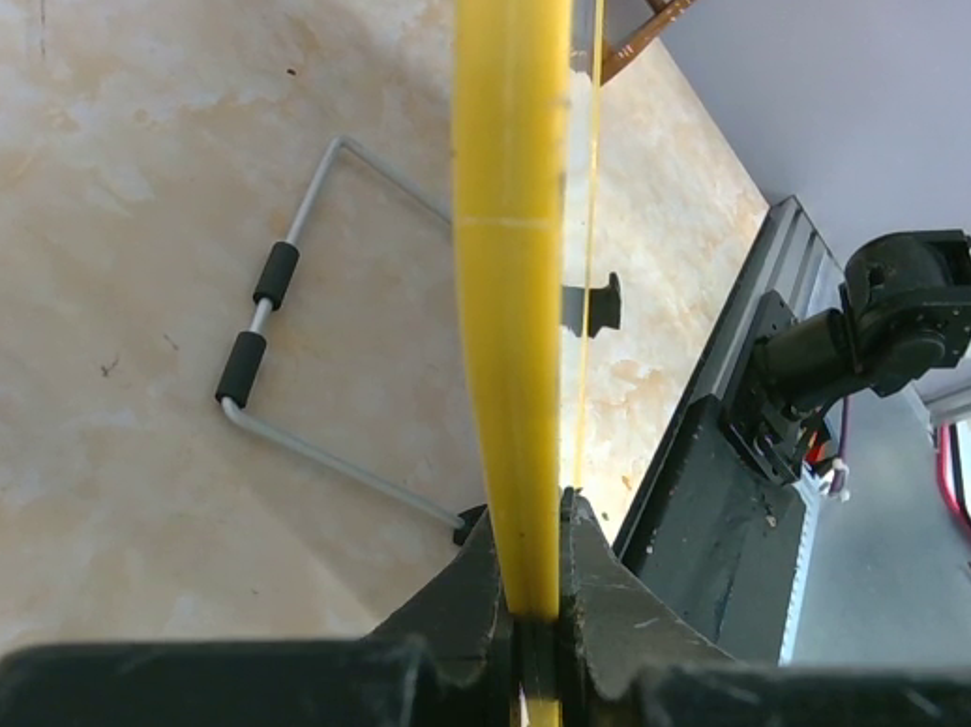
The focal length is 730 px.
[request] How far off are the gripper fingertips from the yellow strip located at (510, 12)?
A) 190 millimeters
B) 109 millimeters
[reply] B) 109 millimeters
